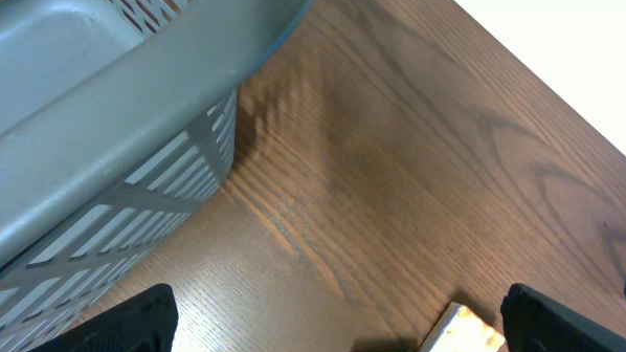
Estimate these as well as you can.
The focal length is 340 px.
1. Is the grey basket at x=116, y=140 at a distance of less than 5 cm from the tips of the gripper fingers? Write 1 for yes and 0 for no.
0
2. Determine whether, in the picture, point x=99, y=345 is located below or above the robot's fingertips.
below
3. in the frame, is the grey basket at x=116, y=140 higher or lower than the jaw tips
higher
